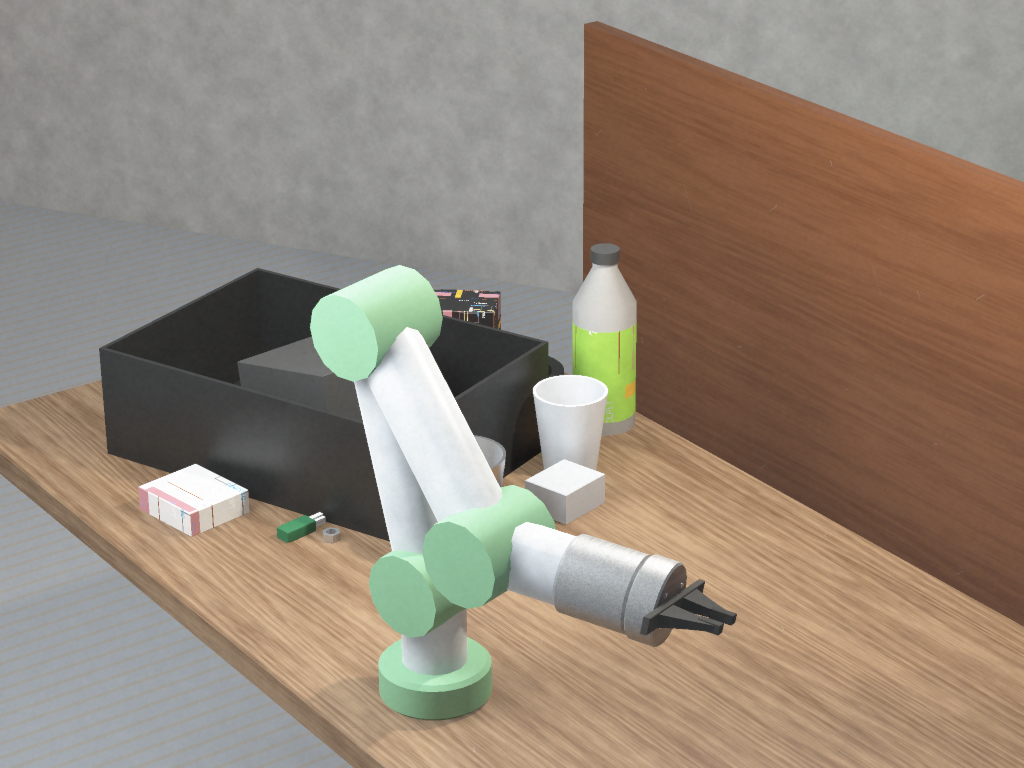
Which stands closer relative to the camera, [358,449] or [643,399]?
[358,449]

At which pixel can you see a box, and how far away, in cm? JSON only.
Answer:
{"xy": [568, 490], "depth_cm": 250.6}

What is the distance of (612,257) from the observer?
2.631 metres

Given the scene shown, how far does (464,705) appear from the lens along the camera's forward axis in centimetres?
218.4

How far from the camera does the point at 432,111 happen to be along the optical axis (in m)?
5.196

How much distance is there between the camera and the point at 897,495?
2.820 metres

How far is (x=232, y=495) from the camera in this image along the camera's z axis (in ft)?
8.256

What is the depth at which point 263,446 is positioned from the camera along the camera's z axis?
2532 millimetres

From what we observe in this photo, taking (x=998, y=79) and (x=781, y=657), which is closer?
(x=781, y=657)

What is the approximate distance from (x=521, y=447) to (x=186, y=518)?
1.178 feet

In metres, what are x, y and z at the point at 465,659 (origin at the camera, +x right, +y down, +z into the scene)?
(-0.040, 0.238, 2.203)

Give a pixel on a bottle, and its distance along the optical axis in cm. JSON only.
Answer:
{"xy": [607, 336], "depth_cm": 264.6}

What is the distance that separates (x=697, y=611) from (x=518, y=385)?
0.627m

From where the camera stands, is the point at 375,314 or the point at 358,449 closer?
the point at 375,314

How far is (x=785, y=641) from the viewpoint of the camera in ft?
7.557

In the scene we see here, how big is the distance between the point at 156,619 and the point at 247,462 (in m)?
1.527

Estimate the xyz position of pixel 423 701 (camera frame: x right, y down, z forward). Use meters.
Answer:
(-0.075, 0.270, 2.175)

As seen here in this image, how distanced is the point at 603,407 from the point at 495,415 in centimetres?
10.9

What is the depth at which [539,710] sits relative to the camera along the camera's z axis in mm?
2200
